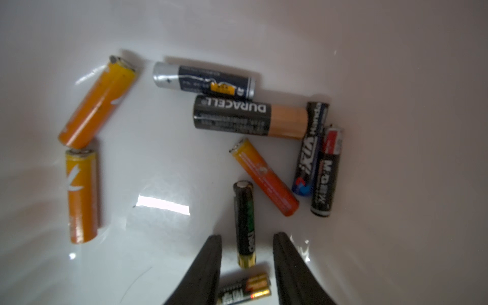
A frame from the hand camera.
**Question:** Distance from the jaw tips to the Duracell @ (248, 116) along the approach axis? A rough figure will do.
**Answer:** That'd be 0.01 meters.

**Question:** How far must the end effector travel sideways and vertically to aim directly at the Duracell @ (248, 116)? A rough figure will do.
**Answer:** Jog 0.00 meters right and 0.07 meters up.

